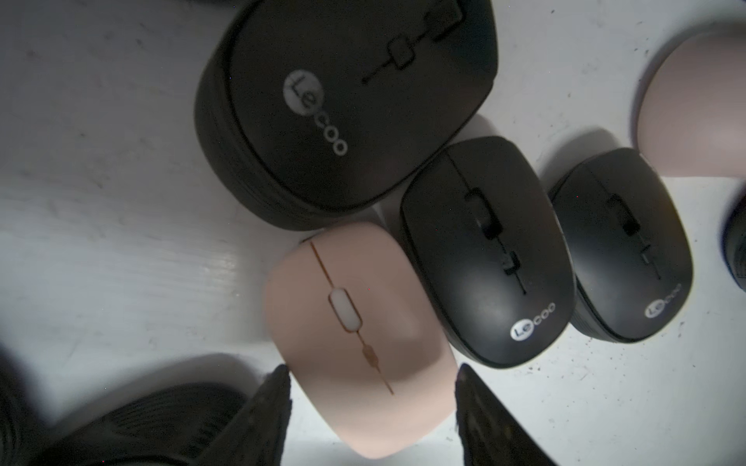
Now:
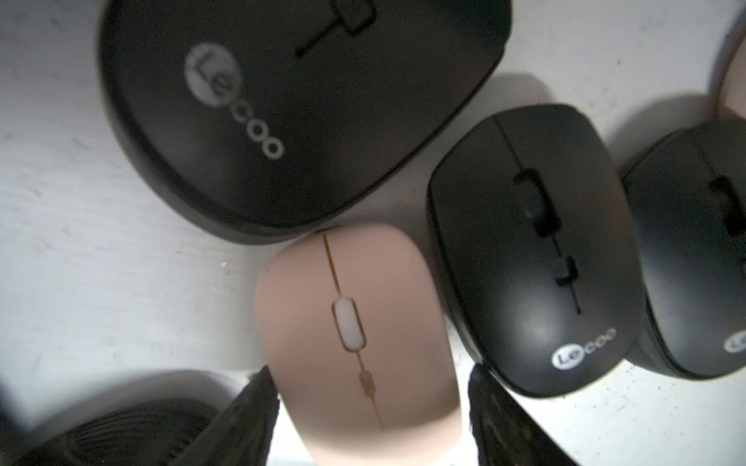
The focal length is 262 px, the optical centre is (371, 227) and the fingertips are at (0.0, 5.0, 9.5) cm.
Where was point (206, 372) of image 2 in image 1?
[235, 355]
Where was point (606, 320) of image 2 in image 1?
[546, 297]
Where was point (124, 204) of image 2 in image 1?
[178, 197]
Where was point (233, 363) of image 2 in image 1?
[261, 345]
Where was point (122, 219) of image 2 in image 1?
[174, 211]
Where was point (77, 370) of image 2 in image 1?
[112, 356]
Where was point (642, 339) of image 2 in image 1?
[579, 310]
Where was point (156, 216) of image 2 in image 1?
[206, 208]
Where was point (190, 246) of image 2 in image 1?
[234, 235]
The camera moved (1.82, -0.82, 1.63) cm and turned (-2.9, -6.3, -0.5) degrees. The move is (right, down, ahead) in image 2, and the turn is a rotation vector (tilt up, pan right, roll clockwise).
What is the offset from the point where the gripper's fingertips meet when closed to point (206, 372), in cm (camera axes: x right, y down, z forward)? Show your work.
In image 1: (235, 355)
Lens distortion: small
With the camera's turn undone = (235, 355) rotated by (2.9, 6.3, 0.5) degrees = (271, 332)
Parallax in x = 271 − 206 = 65 px
Pixels from centre = 271 − 371 = -100 px
Depth = (focal length × move right − pixels from centre × move ahead) ÷ parallax = (262 × 1.82 − (-100) × 1.63) ÷ 65 = (476.84 − (-163)) ÷ 65 = 639.84 ÷ 65 = 9.8 cm
Right of the camera ≈ -6.2 cm
Down from the camera ≈ 5.1 cm
Offset = (right, down, depth) − fingertips = (-6.2, 5.1, 9.8) − (0.0, 5.0, 9.5) = (-6.2, 0.1, 0.3) cm
Between the fingers? no
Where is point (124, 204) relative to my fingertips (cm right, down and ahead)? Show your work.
In image 1: (178, 197)
Lens distortion: small
With the camera's turn undone = (178, 197) rotated by (2.9, 6.3, 0.5) degrees = (218, 185)
Parallax in x = 218 − 124 = 94 px
Pixels from centre = 218 − 371 = -153 px
Depth = (focal length × move right − pixels from centre × move ahead) ÷ parallax = (262 × 1.82 − (-153) × 1.63) ÷ 94 = (476.84 − (-249.39)) ÷ 94 = 726.23 ÷ 94 = 7.7 cm
Right of the camera = (x − centre x) × depth ÷ focal length = (124 − 371) × 7.7 ÷ 262 = -7.3 cm
Down from the camera = (y − centre y) × depth ÷ focal length = (204 − 227) × 7.7 ÷ 262 = -0.7 cm
Offset = (right, down, depth) − fingertips = (-7.3, -0.7, 7.7) − (0.0, 5.0, 9.5) = (-7.3, -5.7, -1.8) cm
Between the fingers? no
